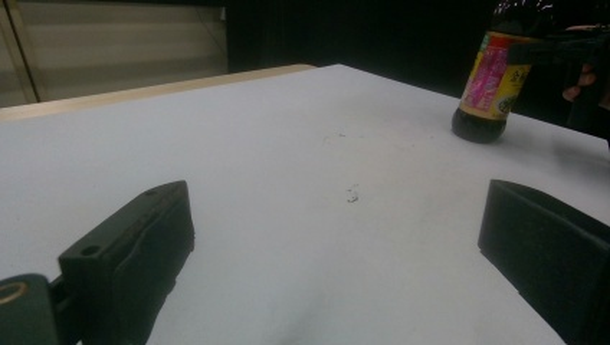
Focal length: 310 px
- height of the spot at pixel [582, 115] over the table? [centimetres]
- 5.6 centimetres
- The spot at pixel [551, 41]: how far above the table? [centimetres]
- 13.2 centimetres
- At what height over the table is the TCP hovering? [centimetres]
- 9.1 centimetres
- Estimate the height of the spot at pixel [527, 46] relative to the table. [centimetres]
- 12.4 centimetres
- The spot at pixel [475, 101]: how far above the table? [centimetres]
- 5.1 centimetres
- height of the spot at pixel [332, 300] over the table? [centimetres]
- 0.0 centimetres
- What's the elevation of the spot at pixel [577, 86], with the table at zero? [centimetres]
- 8.7 centimetres
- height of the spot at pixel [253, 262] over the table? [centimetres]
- 0.0 centimetres
